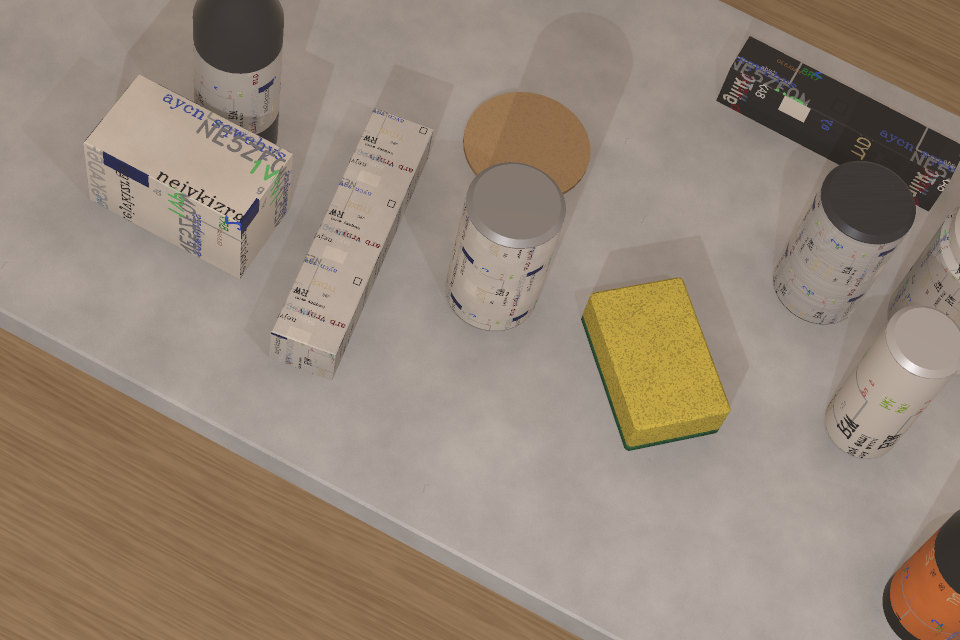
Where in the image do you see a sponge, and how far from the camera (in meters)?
(654,363), 1.164 meters

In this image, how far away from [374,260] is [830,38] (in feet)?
4.694

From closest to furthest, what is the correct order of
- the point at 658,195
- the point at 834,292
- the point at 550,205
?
1. the point at 550,205
2. the point at 834,292
3. the point at 658,195

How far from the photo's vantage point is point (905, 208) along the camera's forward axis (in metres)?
1.149

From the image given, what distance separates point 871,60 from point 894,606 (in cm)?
144.2

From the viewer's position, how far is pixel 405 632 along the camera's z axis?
1.931m

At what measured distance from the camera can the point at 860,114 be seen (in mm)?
1280

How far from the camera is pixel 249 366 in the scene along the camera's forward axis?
1.162 meters

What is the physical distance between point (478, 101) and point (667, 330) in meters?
0.245

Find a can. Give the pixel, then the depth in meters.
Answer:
(843, 241), 1.144 meters

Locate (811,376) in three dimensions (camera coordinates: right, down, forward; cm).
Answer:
(23.6, 4.0, 121.9)

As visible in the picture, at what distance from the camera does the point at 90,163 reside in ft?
3.814

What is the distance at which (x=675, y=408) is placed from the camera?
1150 mm

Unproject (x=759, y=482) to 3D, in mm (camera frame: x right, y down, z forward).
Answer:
(192, 112, 1173)

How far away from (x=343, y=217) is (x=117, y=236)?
0.526ft

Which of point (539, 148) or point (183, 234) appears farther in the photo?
point (539, 148)

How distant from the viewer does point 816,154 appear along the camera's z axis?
4.308ft

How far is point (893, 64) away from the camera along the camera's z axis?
2425 millimetres

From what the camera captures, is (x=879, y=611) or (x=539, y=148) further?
(x=539, y=148)
